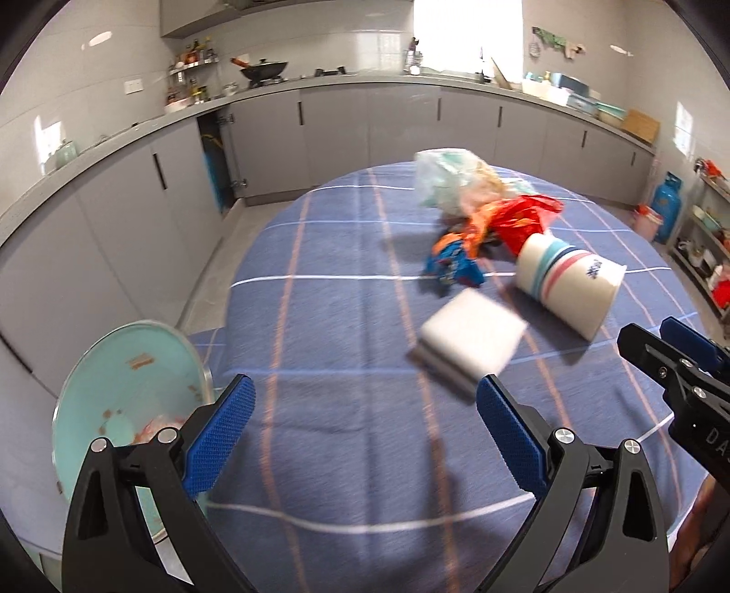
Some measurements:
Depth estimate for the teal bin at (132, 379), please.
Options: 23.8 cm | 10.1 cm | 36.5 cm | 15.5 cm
23.8 cm
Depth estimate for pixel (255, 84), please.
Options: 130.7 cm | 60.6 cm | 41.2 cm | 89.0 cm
130.7 cm
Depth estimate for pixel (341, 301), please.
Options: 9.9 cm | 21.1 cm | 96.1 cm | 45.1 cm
21.1 cm
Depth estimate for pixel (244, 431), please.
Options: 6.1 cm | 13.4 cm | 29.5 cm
13.4 cm
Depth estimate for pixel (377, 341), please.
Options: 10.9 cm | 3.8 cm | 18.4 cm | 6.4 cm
18.4 cm
